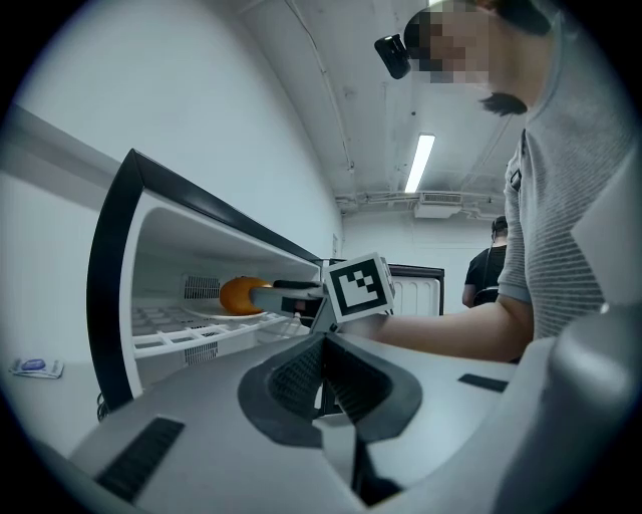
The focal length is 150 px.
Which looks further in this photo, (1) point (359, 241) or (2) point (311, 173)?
(1) point (359, 241)

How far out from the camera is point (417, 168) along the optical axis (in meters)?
1.721

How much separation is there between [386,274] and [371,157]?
9.023 feet

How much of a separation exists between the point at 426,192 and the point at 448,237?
123.3 cm

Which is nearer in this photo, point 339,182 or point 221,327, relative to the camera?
point 221,327

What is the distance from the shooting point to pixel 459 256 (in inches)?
105.03

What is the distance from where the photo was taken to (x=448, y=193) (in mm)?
2303

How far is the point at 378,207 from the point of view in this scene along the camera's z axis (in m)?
3.365

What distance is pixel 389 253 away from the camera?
10.485 feet

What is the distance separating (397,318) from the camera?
0.167 m

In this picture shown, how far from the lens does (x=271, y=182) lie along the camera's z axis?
3.851ft

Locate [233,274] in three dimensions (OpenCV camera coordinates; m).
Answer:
(-0.228, 0.044, 0.366)

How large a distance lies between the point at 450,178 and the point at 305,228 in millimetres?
3032

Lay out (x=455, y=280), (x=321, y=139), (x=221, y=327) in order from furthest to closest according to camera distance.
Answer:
(x=455, y=280)
(x=321, y=139)
(x=221, y=327)

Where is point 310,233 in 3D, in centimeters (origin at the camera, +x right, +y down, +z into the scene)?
(-12.1, -31.5, 191.7)

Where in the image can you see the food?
(239, 294)

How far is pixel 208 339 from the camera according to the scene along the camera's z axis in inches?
4.77

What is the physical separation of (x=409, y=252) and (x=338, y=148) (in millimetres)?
2535
